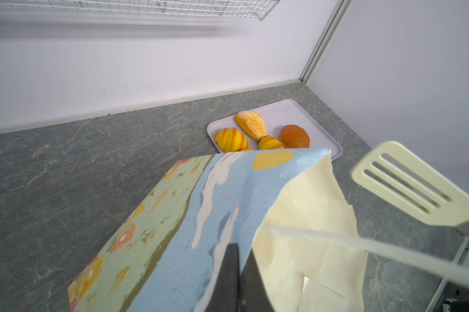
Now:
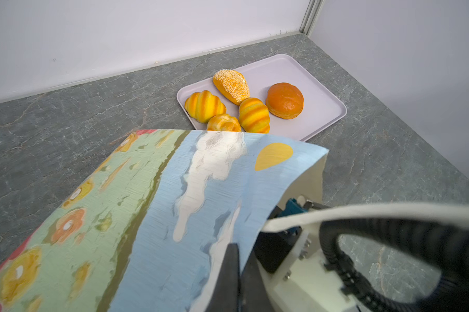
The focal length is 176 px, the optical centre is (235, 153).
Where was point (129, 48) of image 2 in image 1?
[166, 86]
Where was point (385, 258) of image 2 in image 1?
[380, 275]
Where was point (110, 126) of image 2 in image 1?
[151, 152]
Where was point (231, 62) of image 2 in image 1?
[247, 103]
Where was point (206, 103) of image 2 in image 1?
[235, 139]
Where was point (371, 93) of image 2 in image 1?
[359, 136]
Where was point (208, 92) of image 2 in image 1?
[236, 129]
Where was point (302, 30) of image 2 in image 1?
[301, 79]
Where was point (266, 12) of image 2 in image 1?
[276, 65]
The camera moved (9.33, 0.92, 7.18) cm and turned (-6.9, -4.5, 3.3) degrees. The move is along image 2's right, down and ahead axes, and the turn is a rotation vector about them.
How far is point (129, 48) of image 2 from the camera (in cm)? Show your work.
Same point in image 1: (166, 86)
Lens distortion: small, but non-square pixels can throw off triangulation
Depth by eye ≈ 45.5 cm
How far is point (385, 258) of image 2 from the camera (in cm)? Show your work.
Same point in image 1: (380, 275)
Lens distortion: small, but non-square pixels can throw off triangulation
Depth by eye ≈ 31.2 cm
